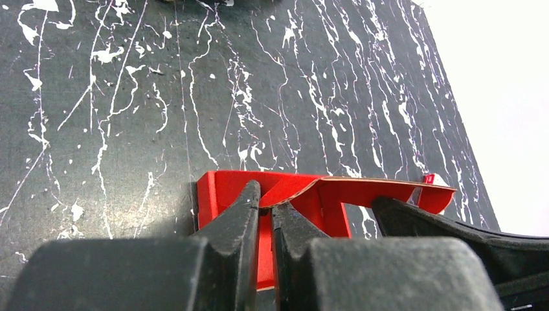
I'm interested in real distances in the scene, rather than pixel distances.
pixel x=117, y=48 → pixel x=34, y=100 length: 6.6 cm.
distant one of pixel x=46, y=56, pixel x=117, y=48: Pixel x=117, y=48.
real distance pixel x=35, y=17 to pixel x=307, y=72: 24.3 cm.
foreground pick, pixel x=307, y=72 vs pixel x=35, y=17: Pixel x=35, y=17.
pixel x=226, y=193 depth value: 18.6 cm.
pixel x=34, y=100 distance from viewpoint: 16.5 cm.
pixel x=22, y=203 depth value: 14.9 cm.
